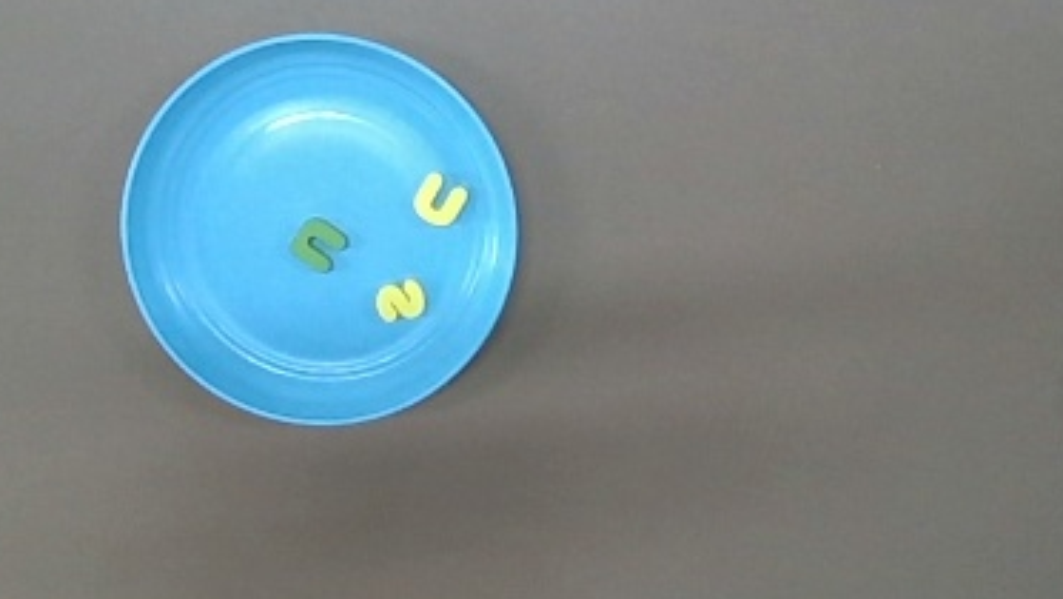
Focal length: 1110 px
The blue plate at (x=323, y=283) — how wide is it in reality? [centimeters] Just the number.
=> 19.6
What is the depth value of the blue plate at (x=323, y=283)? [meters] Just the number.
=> 0.573
